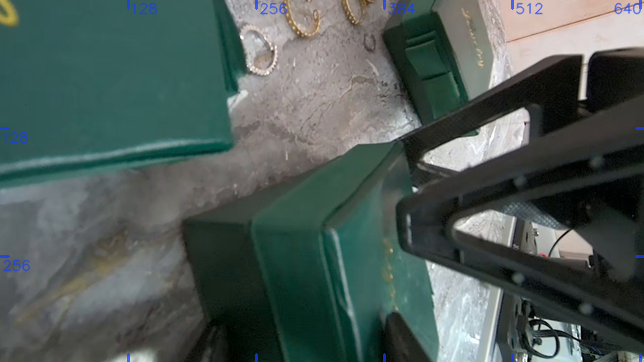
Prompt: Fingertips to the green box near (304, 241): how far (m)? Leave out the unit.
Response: 0.038

